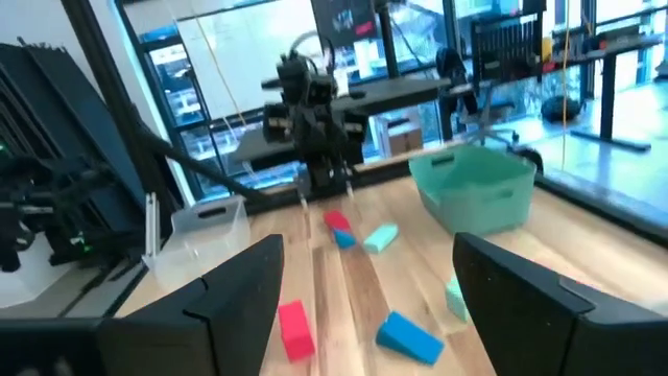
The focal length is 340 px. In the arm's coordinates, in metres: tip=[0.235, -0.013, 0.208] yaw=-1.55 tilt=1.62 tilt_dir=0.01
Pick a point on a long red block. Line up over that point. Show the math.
Long red block: at (295, 333)
Going straight down, the gripper lands: below the image
Gap right in the image ≈ -0.099 m
Gap up in the image ≈ 0.194 m
Image right, in the arm's axes = (cos(yaw), sin(yaw)) = (cos(-1.55), sin(-1.55)) = (0.021, -1.000)
Image up, in the arm's axes = (-sin(yaw), cos(yaw)) = (1.000, 0.021)
Move = gap right · image right + gap up · image up = -0.099 · (0.021, -1.000) + 0.194 · (1.000, 0.021) = (0.192, 0.103) m
Goal = tip + move = (0.235, -0.013) + (0.192, 0.103) = (0.427, 0.090) m
Length of the move = √(0.192² + 0.103²) = 0.218 m
Lined up already (within 0.02 m)? 0.218 ≥ 0.02, so no
